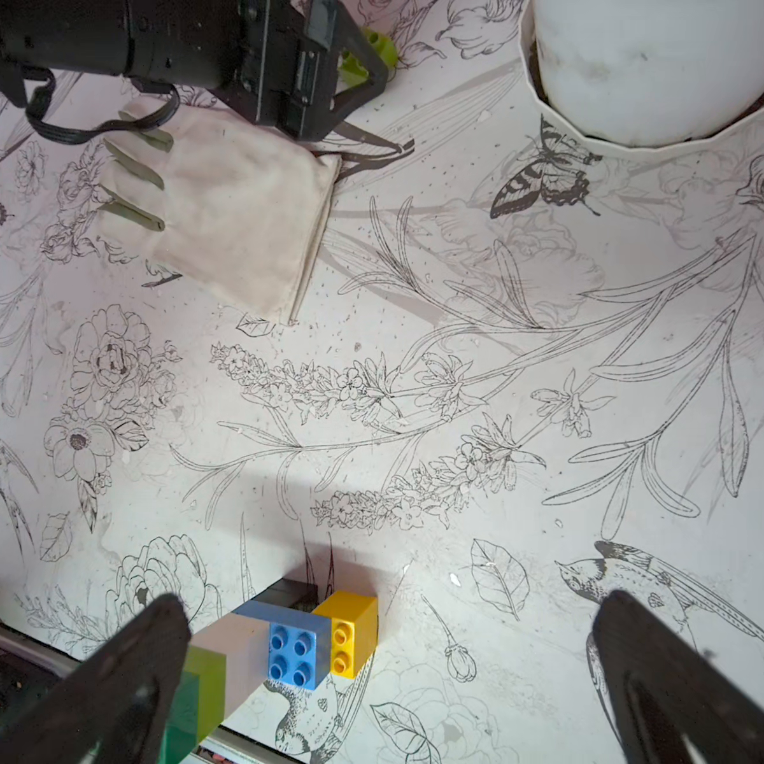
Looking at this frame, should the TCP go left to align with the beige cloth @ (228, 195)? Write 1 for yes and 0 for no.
1

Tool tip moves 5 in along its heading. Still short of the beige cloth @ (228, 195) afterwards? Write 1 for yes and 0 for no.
1

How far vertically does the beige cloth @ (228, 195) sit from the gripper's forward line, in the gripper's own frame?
Up: 2 in.

